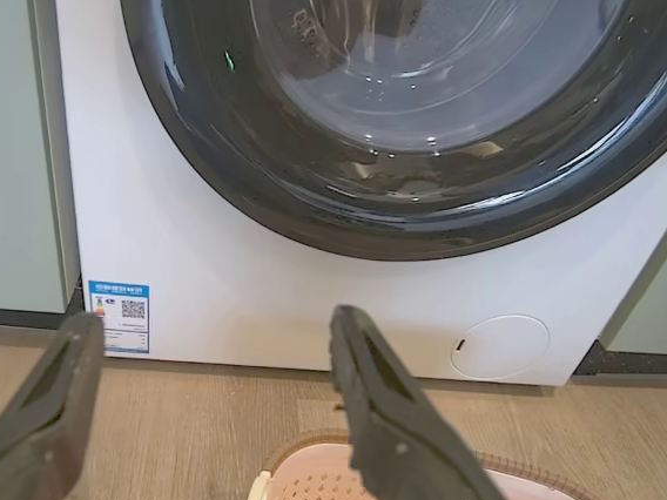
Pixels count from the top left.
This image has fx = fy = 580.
Find the depth of the spot at <614, 298>. Measure in mm. A rough figure will do.
706 millimeters

The spot at <116, 178> — depth? Measure in mm. A rough figure will do.
527 millimeters

More than 200 millimeters between the camera and the spot at <31, 148>?
Yes

Given 1400 millimeters, is the spot at <211, 482> nearer the camera than that?
Yes

which of the spot at <213, 150> and the spot at <383, 292> does the camera see from farther away
The spot at <383, 292>

